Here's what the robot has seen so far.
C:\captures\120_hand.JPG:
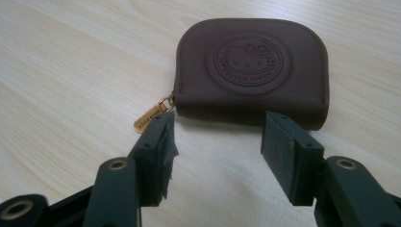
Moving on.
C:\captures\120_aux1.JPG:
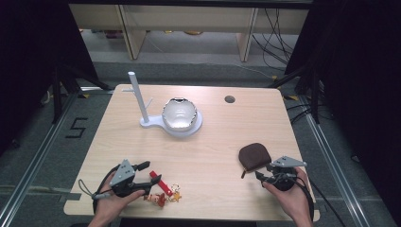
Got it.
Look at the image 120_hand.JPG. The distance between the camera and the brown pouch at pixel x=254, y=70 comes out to 6in.
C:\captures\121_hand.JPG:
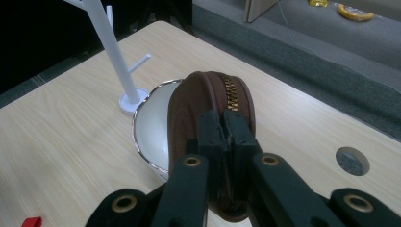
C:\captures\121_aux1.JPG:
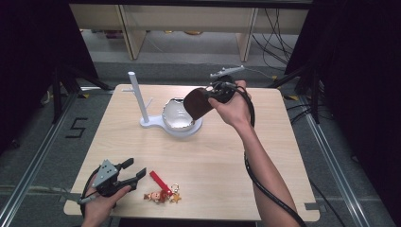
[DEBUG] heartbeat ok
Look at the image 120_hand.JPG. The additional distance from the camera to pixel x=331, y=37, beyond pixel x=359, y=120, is 2in.
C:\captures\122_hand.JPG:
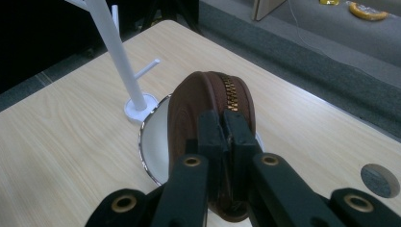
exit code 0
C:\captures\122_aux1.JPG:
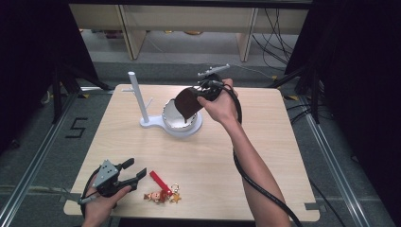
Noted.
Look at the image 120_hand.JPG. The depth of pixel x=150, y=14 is 8in.
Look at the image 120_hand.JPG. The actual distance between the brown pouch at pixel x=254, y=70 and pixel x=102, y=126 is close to 5in.
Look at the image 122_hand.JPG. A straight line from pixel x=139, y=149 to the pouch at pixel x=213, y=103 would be 6in long.
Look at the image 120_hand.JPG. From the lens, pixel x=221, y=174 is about 5in away.
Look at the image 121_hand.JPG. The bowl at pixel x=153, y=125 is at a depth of 12in.
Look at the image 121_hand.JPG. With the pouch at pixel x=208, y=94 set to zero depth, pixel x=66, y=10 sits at 37in.
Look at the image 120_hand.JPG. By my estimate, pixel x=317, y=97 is 5in from the camera.
